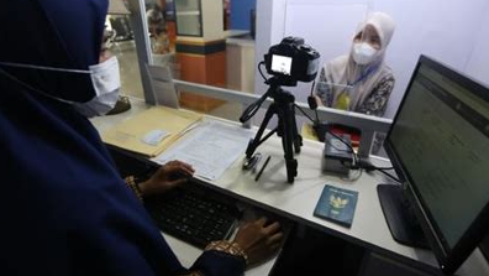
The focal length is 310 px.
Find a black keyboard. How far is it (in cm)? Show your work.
Position in the image: (195, 215)
Endpoints: (148, 209), (236, 220)
Span in pixels = √((236 - 148)² + (220 - 209)²) = 89 px
Physical span ≈ 19.3 cm
Distance from the camera = focal length · physical span / span in pixels = 310 · 19.3 / 89 = 67.2 cm
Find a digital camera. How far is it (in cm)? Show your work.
Position in the image: (293, 61)
Endpoints: (264, 56), (317, 66)
Span in pixels = √((317 - 264)² + (66 - 56)²) = 54 px
Physical span ≈ 11.0 cm
Distance from the camera = focal length · physical span / span in pixels = 310 · 11.0 / 54 = 63.1 cm
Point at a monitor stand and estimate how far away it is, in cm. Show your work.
Position in the image: (400, 217)
Endpoints: (383, 185), (421, 248)
Span in pixels = √((421 - 383)² + (248 - 185)²) = 74 px
Physical span ≈ 13.9 cm
Distance from the camera = focal length · physical span / span in pixels = 310 · 13.9 / 74 = 58.2 cm
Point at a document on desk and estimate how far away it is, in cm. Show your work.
Position in the image: (152, 130)
Endpoints: (105, 141), (203, 116)
Span in pixels = √((203 - 105)² + (141 - 116)²) = 101 px
Physical span ≈ 28.1 cm
Distance from the camera = focal length · physical span / span in pixels = 310 · 28.1 / 101 = 86.2 cm
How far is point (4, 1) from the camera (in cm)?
41.7
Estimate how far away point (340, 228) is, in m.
0.569
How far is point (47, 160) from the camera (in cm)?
43.5
